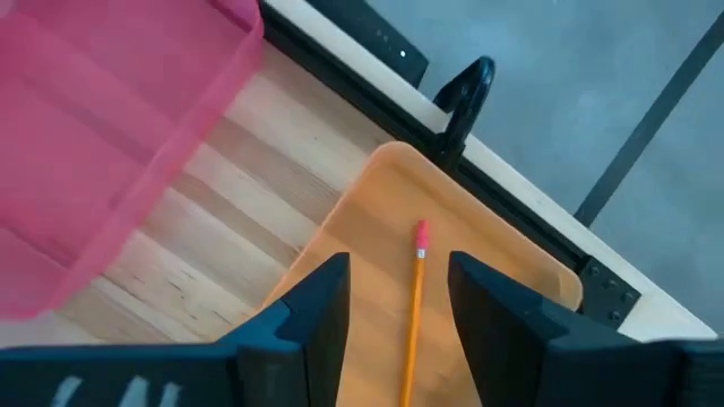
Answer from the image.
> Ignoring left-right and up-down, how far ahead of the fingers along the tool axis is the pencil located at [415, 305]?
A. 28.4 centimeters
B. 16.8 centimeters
B.
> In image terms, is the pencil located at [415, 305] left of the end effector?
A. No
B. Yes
A.
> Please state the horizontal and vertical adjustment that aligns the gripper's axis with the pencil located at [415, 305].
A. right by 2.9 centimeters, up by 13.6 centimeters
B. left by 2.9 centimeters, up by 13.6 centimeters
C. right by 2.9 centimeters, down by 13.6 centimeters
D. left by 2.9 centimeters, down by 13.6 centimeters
C.
